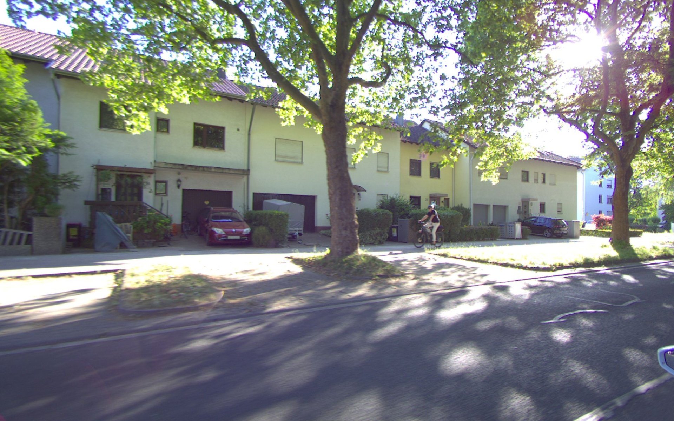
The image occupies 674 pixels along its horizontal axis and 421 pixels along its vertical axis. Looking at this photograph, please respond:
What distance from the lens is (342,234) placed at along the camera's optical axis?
8653 mm

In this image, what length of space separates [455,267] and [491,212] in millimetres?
22756

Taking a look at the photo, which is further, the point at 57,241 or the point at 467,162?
the point at 467,162

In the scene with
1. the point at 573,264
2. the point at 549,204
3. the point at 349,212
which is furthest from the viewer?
the point at 549,204

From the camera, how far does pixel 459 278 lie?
25.7 ft

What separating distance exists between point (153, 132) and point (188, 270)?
38.5 feet

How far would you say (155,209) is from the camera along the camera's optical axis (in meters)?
13.7

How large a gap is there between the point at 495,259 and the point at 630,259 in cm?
583

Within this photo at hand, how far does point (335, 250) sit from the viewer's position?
8639 mm

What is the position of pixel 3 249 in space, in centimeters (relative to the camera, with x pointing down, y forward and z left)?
(106, 1029, 1000)

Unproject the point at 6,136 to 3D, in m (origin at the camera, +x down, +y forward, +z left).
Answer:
(-2.13, 10.00, 9.63)

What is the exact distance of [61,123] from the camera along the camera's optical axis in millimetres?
13491

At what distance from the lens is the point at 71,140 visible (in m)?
11.6

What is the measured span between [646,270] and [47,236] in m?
18.0

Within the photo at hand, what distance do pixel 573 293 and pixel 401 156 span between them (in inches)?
794

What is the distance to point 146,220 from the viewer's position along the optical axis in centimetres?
1402

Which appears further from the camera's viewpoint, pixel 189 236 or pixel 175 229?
pixel 175 229

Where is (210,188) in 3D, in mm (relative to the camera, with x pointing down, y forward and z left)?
(-1238, 18166, 6783)

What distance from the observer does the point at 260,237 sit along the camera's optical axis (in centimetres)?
1412

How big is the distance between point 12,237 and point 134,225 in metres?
3.59

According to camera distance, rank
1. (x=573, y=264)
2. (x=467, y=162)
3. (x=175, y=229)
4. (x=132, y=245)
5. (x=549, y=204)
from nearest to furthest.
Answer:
1. (x=573, y=264)
2. (x=132, y=245)
3. (x=175, y=229)
4. (x=467, y=162)
5. (x=549, y=204)

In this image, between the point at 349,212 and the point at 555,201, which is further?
the point at 555,201

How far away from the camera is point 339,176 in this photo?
28.1 ft
